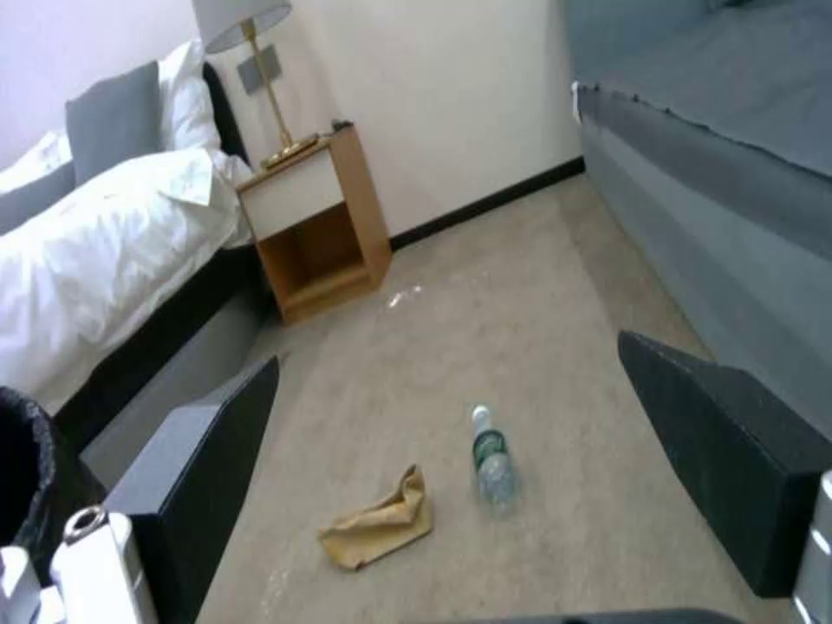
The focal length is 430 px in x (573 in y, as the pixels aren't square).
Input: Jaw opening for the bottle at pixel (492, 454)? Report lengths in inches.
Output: It's about 2.3 in across.
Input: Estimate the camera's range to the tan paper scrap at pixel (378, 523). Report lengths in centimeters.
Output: Roughly 66.0 cm from the viewpoint.
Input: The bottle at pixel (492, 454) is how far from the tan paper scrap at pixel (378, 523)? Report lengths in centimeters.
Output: The distance is about 19.5 cm.
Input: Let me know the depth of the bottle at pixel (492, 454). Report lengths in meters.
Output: Depth: 0.632 m.
